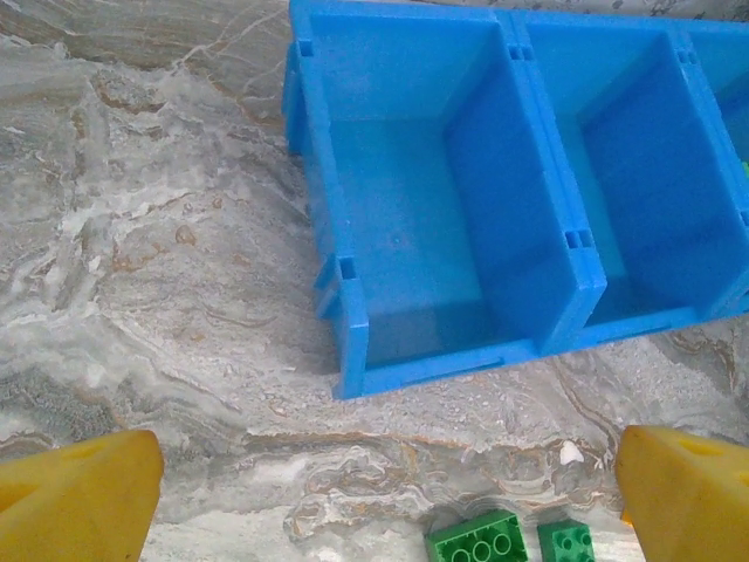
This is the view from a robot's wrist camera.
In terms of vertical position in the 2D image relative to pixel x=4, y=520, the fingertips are further up.
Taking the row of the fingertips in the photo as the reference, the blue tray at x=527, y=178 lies above it.
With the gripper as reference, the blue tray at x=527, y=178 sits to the right.
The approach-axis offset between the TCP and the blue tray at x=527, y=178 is 23.8 cm.
